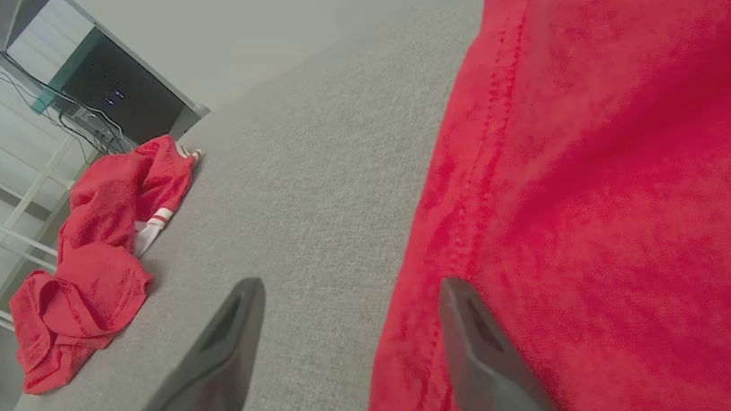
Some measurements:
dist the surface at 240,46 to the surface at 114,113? 134.9 centimetres
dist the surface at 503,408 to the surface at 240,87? 101.2 centimetres
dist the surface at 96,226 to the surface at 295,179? 18.9 centimetres
